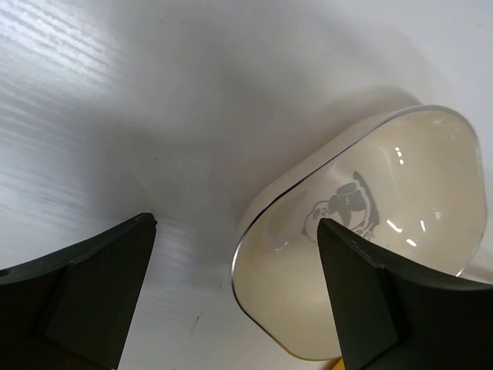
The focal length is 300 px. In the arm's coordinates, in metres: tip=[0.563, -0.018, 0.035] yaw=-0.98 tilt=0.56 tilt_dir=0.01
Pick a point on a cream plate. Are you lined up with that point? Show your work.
Cream plate: at (385, 200)
Spot straight below the gripper: (227, 209)
Offset right in the image ≈ 0.100 m
Offset up in the image ≈ -0.007 m, ignoring height (the point only appears above the landing spot because of the viewpoint)
Image right, in the arm's axes = (cos(yaw), sin(yaw)) = (cos(-0.98), sin(-0.98)) = (0.557, -0.830)
Image up, in the arm's axes = (-sin(yaw), cos(yaw)) = (0.830, 0.557)
Move = offset right × image right + offset up × image up = 0.100 × (0.557, -0.830) + (-0.007) × (0.830, 0.557) = (0.050, -0.087) m
New position = tip + move = (0.563, -0.018) + (0.050, -0.087) = (0.613, -0.105) m
Distance to move = √(0.050² + (-0.087)²) = 0.100 m
Lined up (within 0.02 m)? 0.100 ≥ 0.02, so no
